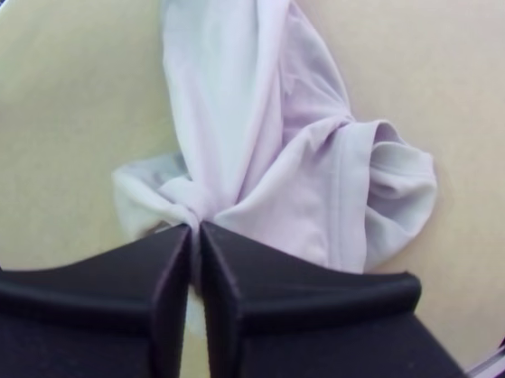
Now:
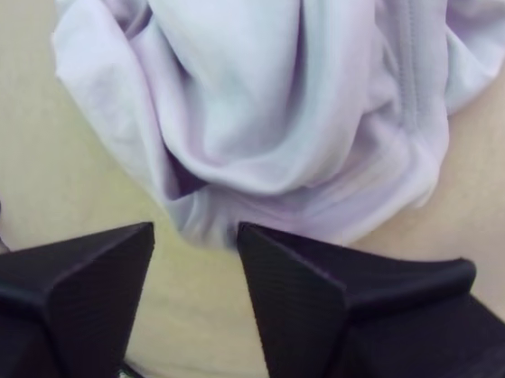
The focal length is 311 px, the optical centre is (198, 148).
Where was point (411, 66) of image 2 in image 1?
[345, 245]
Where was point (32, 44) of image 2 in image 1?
[93, 195]
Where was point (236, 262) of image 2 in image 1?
hidden
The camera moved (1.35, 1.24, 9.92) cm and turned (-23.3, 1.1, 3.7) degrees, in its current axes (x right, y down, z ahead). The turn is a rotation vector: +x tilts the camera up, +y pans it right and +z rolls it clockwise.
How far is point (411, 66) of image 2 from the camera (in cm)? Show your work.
In image 1: (345, 245)
Lens distortion: too large to triangulate
Depth ~ 9.8 cm
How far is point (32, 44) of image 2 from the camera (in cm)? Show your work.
In image 1: (93, 195)
Lens distortion: too large to triangulate
Depth ~ 21.8 cm
